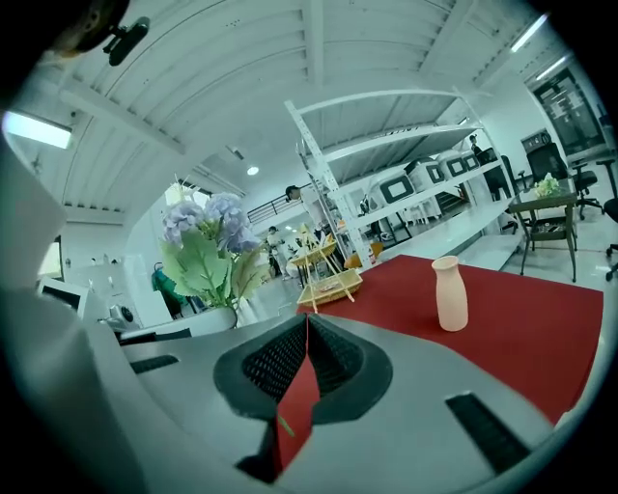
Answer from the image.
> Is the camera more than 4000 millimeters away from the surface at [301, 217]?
yep
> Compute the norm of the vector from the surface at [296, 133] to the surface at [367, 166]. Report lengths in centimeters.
about 460.4 centimeters
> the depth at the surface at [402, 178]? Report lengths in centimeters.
about 86.8 centimeters
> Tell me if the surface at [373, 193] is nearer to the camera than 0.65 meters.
nope
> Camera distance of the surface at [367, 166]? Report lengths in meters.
about 1.131 meters
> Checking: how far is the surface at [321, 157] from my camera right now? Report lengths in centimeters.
about 77.5 centimeters
